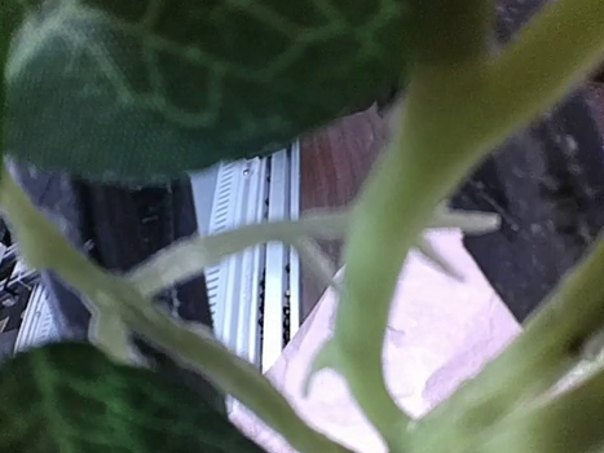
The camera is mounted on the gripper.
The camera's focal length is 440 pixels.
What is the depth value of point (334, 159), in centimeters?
Somewhere near 51.4 cm.
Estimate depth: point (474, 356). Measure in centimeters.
Approximately 29.2 cm.
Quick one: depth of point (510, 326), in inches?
11.4 in from the camera.
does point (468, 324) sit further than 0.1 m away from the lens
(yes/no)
yes
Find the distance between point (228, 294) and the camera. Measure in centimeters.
Estimated at 46.1 cm.
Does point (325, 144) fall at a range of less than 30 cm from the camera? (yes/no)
no
